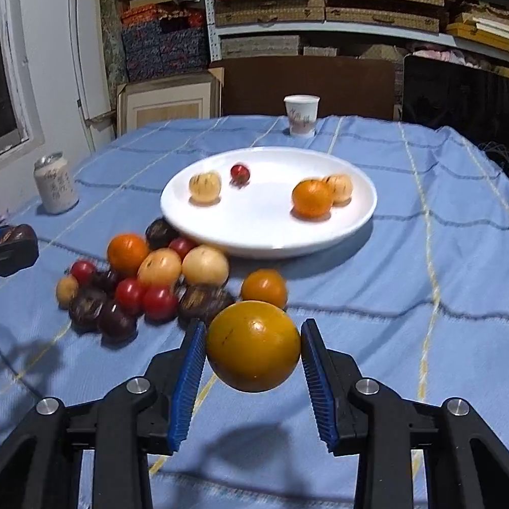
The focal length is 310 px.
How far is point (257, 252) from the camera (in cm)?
27.7
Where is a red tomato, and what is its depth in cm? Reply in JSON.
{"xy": [157, 300], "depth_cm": 24.3}
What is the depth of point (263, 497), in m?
0.131
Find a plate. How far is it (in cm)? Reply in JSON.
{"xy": [250, 222], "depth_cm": 35.3}
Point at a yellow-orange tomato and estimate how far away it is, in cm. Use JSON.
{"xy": [265, 284], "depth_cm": 23.8}
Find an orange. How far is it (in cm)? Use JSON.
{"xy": [312, 197], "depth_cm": 33.3}
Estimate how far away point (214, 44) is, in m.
1.324
